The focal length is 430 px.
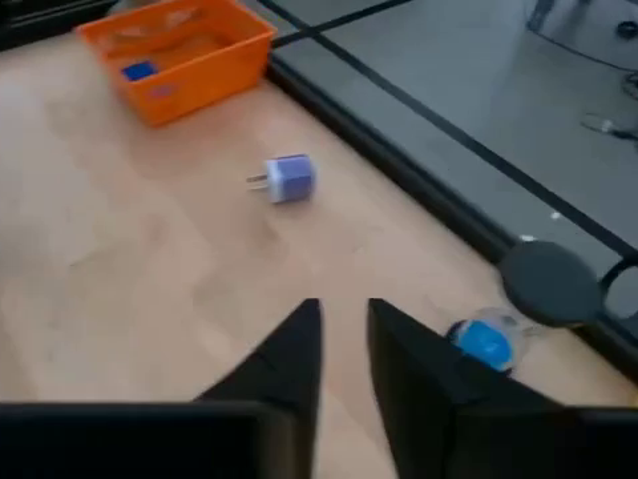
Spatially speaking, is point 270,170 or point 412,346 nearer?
point 412,346

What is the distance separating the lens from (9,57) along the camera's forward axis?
0.43 metres

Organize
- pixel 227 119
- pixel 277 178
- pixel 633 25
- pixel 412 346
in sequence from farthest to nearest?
pixel 633 25 → pixel 227 119 → pixel 277 178 → pixel 412 346

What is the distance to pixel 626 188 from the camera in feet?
5.32

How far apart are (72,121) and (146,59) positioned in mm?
109

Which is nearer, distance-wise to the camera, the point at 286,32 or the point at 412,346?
the point at 412,346

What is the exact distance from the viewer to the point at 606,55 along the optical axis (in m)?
2.20

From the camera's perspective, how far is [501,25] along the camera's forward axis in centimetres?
229.9

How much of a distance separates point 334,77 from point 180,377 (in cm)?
180.4

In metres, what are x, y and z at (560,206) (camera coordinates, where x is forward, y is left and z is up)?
(1.533, -0.835, 0.113)

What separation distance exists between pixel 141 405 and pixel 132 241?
30.5 centimetres

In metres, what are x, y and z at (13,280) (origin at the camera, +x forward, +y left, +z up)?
(0.286, 0.210, -0.028)

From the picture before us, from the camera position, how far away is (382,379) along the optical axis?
90 mm

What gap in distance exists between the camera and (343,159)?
1.270 ft

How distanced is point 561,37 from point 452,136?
1.11m

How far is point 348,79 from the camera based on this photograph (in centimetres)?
188.2

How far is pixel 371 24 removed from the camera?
2.18 m

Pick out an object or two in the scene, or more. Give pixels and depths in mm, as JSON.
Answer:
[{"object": "purple roll", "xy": [287, 178], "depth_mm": 329}]
